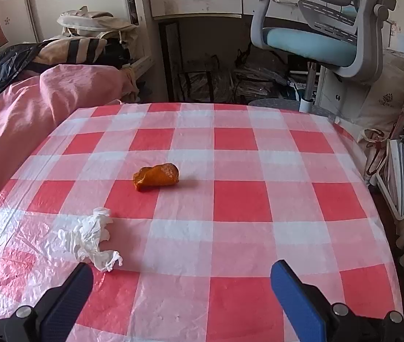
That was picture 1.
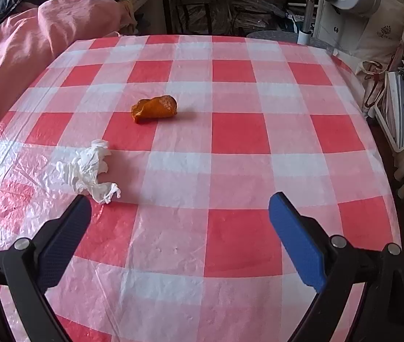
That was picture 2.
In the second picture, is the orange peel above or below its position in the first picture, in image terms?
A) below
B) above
B
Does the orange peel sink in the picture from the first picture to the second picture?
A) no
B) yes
A
